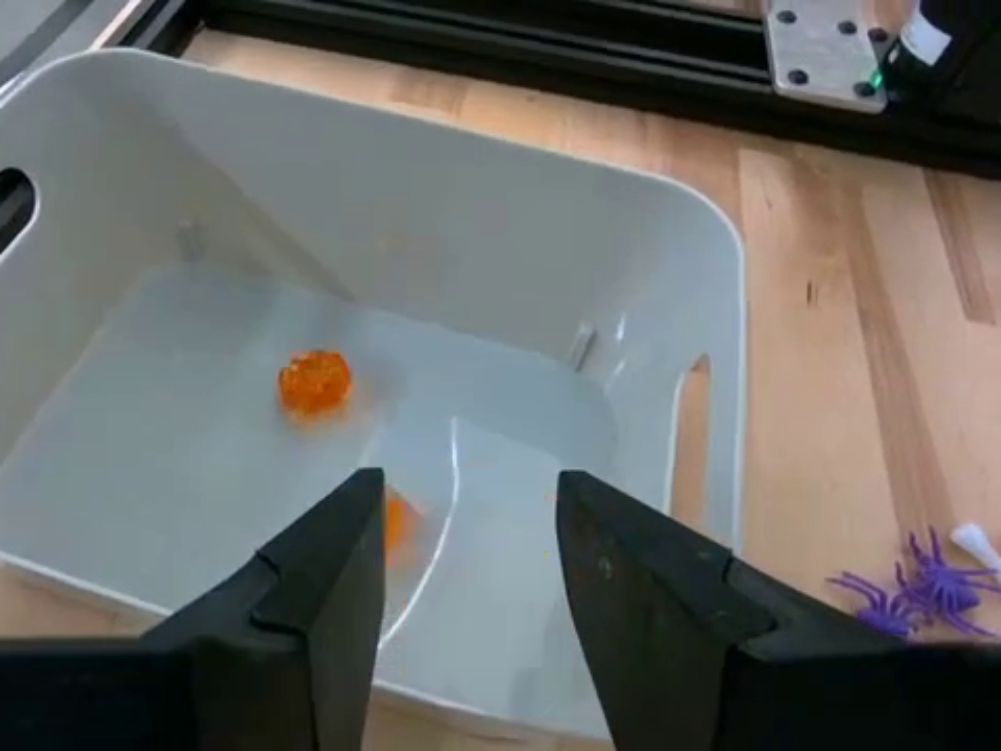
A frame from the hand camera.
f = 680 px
The translucent orange pumpkin trinket at (315, 376) is roughly 2.3 centimeters across.
Measured point to point, the white bone at (970, 539) and the translucent orange pumpkin trinket at (315, 376) are 21.4 centimeters apart.
